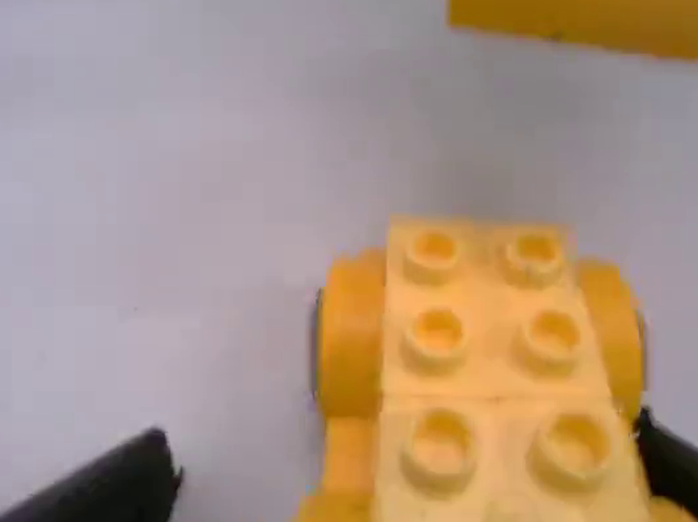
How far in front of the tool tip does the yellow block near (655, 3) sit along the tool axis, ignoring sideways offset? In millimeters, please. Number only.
7
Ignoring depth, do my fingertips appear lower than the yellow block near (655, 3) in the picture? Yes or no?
Yes.
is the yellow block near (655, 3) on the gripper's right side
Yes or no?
Yes.
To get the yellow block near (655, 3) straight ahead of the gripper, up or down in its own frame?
up
